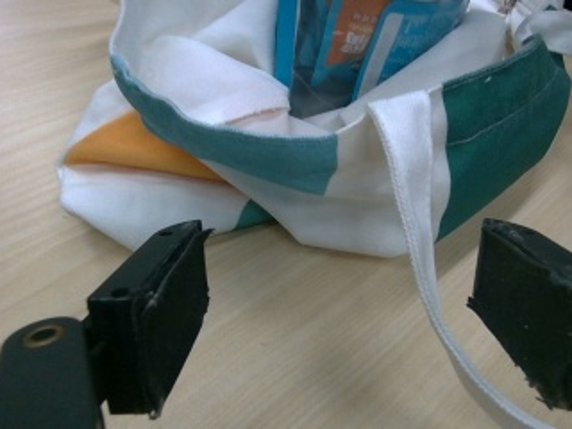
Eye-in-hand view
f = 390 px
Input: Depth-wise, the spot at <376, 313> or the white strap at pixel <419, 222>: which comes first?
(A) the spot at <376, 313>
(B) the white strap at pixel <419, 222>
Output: B
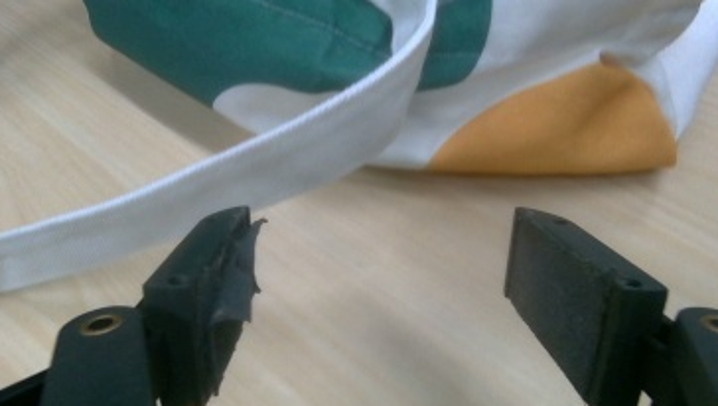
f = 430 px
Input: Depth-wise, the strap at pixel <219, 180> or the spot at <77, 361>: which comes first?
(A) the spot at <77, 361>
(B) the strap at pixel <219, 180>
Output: A
